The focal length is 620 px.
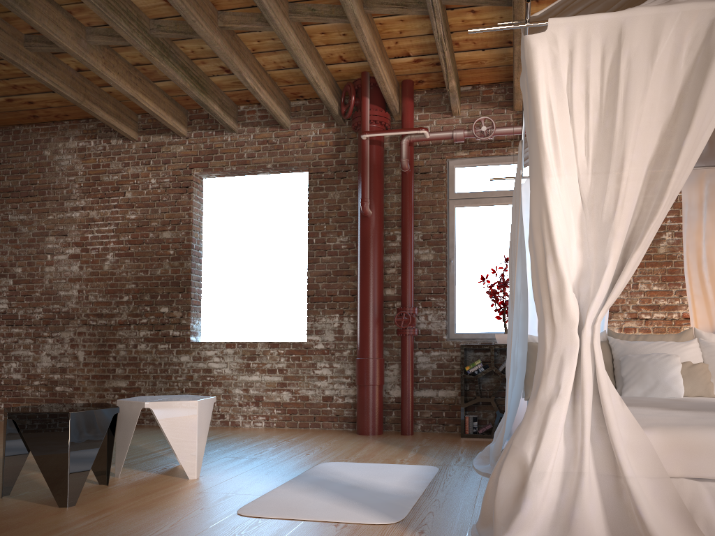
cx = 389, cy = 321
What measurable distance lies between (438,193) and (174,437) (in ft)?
11.4

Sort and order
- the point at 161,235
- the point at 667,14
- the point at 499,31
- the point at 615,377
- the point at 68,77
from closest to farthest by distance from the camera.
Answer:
1. the point at 667,14
2. the point at 615,377
3. the point at 499,31
4. the point at 68,77
5. the point at 161,235

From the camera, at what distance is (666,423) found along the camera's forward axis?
2569 millimetres

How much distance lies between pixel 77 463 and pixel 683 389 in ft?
11.6

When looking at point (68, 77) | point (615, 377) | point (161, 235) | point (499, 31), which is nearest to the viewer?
point (615, 377)

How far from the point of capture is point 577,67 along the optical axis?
2.38m

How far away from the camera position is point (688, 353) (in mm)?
4087

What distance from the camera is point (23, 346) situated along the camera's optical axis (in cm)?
690

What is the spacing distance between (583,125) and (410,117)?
12.2 feet

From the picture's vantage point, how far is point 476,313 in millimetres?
5997

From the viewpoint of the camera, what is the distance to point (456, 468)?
415cm

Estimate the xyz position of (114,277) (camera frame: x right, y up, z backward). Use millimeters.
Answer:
(-2992, 478, -6720)

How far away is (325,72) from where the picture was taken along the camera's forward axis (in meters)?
5.60

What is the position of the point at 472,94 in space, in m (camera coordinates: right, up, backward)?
(0.81, 2.21, -6.01)

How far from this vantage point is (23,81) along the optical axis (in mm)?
5996

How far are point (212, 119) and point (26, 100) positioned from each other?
6.29 feet

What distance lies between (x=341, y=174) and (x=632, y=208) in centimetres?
429

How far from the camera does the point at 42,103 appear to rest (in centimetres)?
648

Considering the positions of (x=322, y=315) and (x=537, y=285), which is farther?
(x=322, y=315)

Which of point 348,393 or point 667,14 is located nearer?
point 667,14

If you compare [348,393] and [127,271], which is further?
[127,271]

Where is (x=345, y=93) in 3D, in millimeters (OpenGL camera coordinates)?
(-435, 2291, -6201)

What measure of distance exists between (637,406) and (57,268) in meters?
6.25
